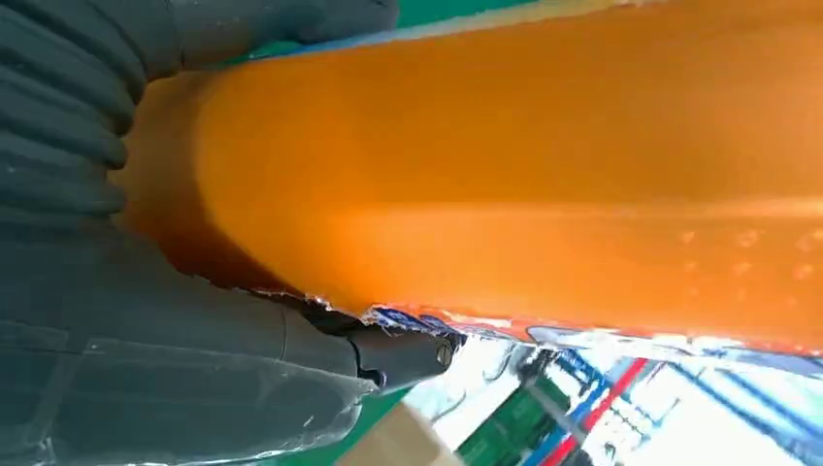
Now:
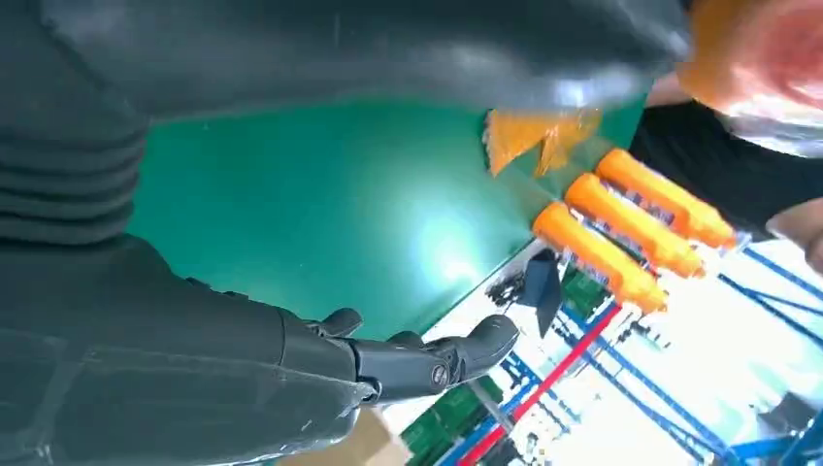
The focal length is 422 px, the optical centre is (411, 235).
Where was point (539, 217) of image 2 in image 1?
hidden
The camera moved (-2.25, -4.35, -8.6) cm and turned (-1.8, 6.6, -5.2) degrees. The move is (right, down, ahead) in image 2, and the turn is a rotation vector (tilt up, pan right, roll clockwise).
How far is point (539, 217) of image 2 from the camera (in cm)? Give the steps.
Same point in image 1: hidden, so can't triangulate
Depth ≈ 86.1 cm
